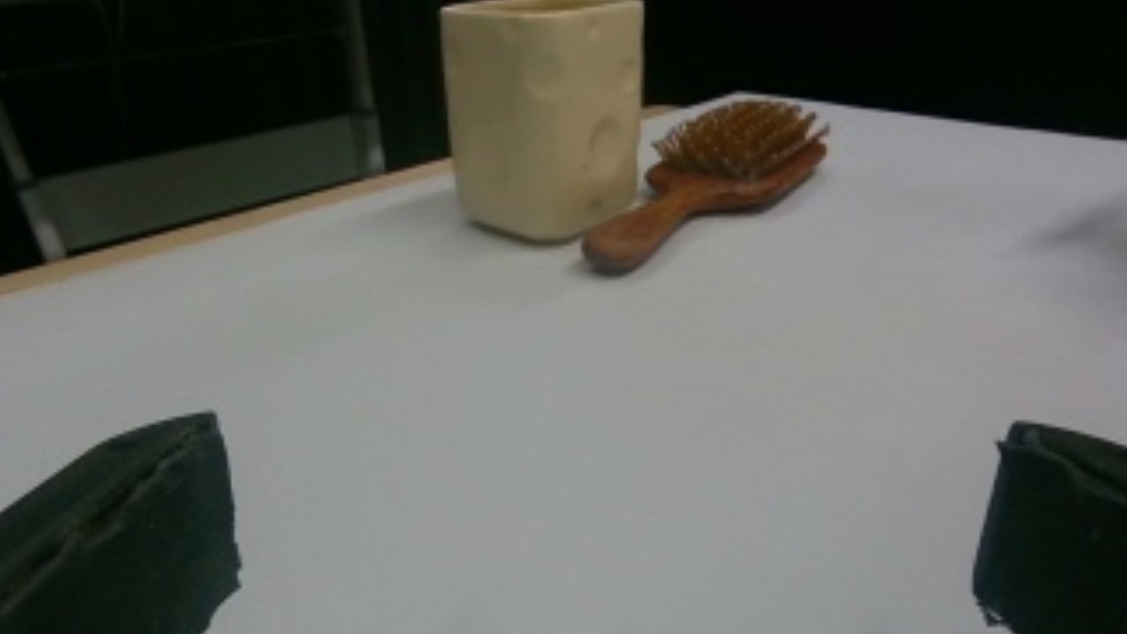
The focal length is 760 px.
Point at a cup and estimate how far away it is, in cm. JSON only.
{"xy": [540, 50], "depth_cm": 34.6}
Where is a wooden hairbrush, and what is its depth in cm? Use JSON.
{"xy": [747, 152], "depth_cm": 43.7}
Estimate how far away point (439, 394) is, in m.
0.282
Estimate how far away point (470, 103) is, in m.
0.382
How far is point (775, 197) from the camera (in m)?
0.454
